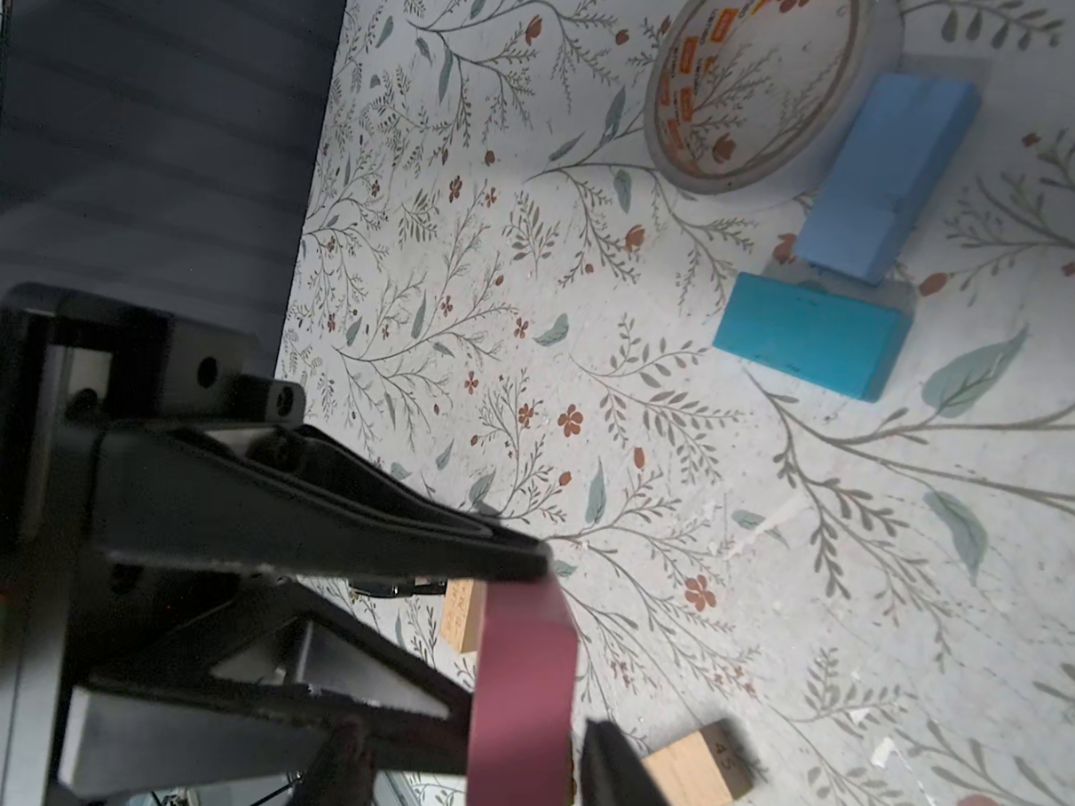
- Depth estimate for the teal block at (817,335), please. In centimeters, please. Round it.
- approximately 21 centimeters
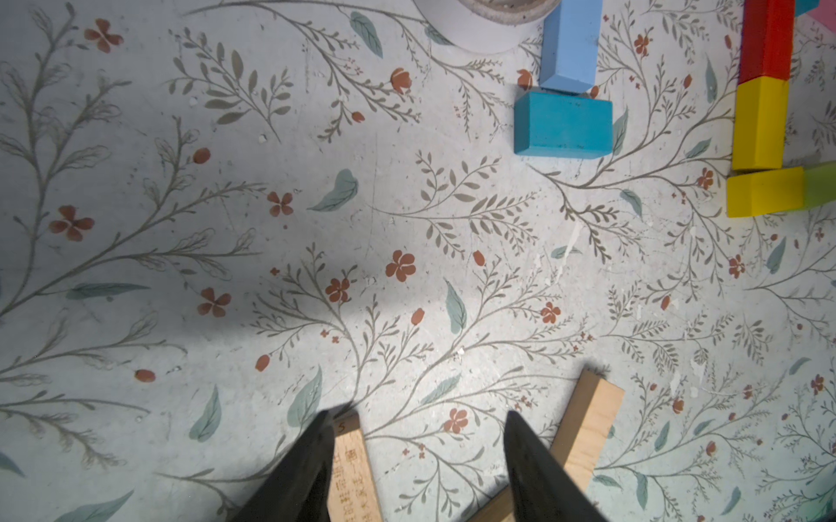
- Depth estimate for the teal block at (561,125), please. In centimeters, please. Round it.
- approximately 17 centimeters
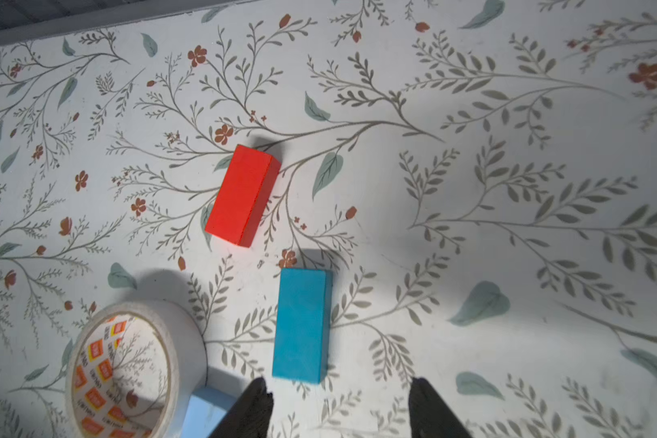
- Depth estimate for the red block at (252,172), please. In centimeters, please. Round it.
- approximately 18 centimeters
